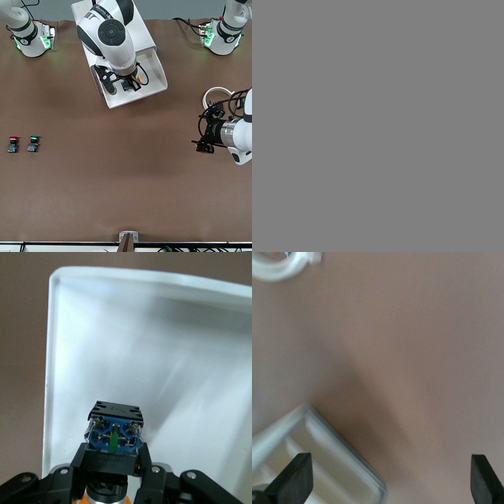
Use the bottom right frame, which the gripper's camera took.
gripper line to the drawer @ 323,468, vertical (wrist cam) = 180 millimeters down
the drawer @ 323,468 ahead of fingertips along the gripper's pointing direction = 373 millimeters
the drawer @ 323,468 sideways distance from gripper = 166 millimeters left
